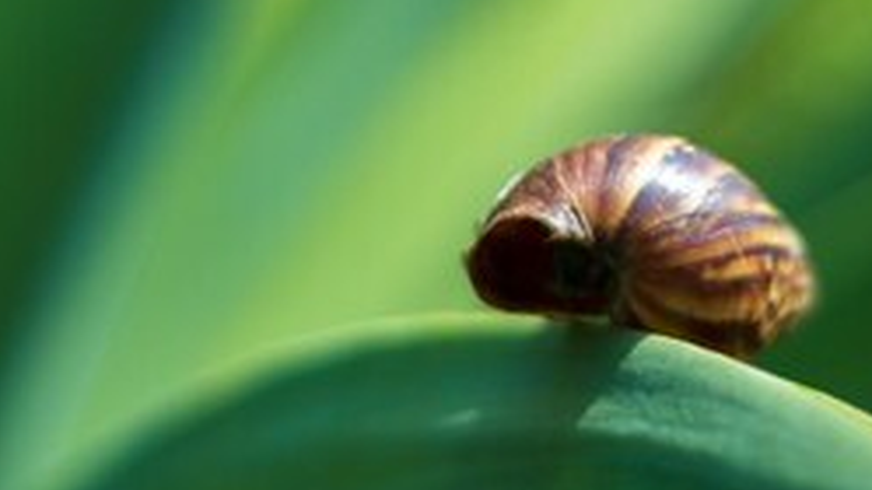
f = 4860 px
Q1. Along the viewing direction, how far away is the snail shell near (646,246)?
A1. 514 mm.

